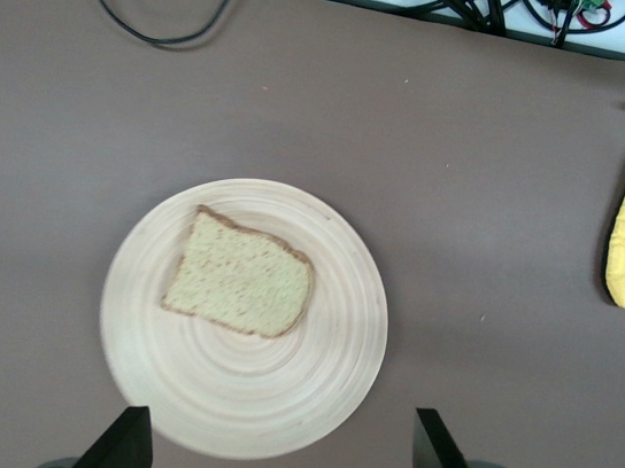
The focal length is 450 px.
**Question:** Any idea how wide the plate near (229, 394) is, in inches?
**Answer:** Looks like 11.9 in.

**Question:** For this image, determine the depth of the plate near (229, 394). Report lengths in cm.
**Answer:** It's about 50.1 cm away.

